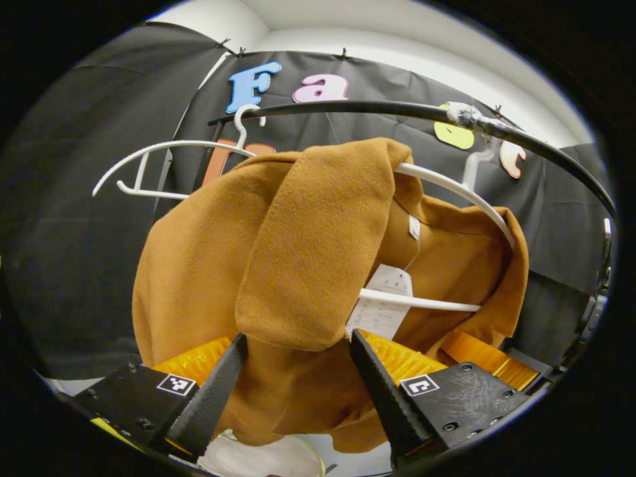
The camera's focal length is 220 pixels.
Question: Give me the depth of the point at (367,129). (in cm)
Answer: 61.8 centimetres

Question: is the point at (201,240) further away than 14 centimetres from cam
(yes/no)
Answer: No

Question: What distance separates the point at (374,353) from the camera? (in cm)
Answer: 9.7 centimetres

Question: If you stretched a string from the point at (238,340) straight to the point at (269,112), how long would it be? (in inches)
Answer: 11.3 inches

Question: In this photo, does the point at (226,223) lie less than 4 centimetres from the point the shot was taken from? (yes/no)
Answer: No

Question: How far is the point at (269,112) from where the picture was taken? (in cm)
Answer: 23.1 centimetres

